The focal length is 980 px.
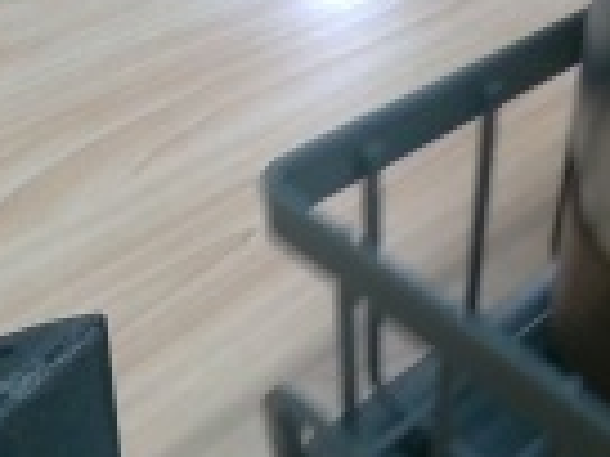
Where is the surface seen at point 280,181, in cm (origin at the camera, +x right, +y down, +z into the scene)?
(-0.3, -0.6, 13.9)

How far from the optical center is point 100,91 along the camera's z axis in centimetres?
35.2

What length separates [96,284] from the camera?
278mm

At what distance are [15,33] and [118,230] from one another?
0.12 m

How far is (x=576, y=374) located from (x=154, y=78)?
223 millimetres

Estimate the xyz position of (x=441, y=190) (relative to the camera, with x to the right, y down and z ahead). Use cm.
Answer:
(4.3, -1.2, 30.2)

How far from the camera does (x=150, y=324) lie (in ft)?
0.87

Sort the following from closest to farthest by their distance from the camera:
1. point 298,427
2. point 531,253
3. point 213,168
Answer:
1. point 298,427
2. point 531,253
3. point 213,168

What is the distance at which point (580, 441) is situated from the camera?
0.11 metres

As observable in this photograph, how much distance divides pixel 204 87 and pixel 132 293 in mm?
102

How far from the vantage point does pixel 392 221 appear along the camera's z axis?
29.2 cm

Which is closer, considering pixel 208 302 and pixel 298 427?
pixel 298 427

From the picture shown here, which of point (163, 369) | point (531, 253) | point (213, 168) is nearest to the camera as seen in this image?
point (163, 369)

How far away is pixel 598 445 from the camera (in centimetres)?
10.4

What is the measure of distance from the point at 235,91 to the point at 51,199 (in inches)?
3.02

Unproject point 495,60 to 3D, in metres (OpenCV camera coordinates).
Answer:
(0.032, -0.028, 0.163)

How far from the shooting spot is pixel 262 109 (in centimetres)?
33.9

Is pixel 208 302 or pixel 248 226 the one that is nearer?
pixel 208 302

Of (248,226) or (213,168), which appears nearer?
(248,226)

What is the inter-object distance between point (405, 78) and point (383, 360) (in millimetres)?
134

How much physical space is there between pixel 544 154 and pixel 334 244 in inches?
7.84

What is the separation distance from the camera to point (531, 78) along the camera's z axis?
0.560 feet

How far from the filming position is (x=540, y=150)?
0.32 metres
